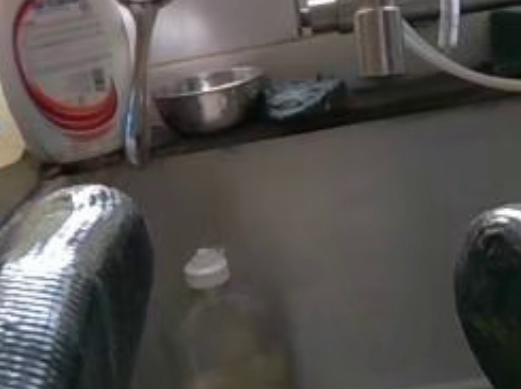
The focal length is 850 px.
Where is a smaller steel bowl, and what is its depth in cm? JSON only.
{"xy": [213, 100], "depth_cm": 60.6}
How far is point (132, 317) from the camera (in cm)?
9.5
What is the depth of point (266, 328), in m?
0.606
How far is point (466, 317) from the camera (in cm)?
10.7
